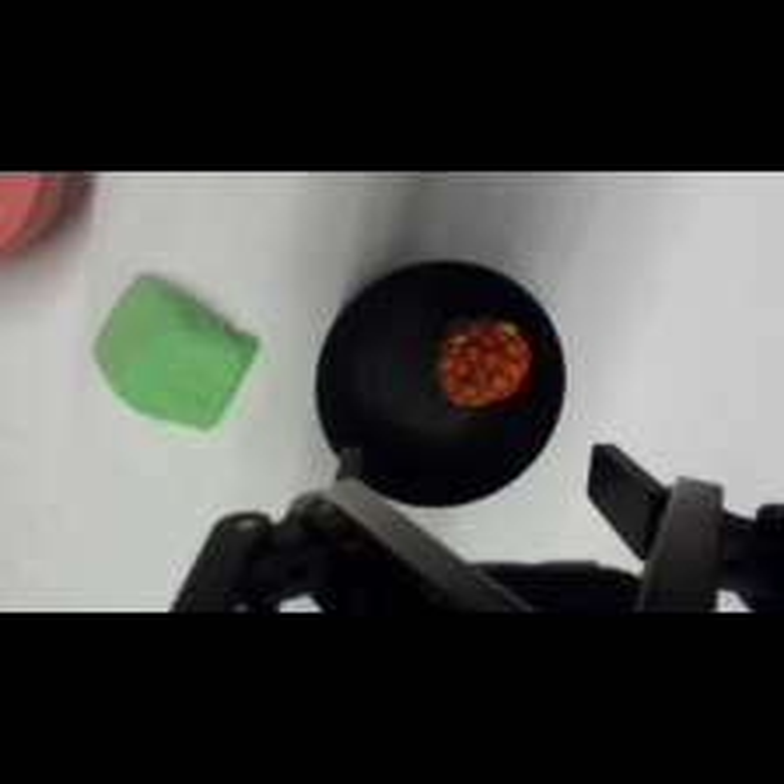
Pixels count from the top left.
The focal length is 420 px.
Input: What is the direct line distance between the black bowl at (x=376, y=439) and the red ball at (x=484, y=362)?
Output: 0.104 m
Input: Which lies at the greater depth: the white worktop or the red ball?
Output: the white worktop
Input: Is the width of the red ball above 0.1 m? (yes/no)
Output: no
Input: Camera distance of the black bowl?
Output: 0.338 m
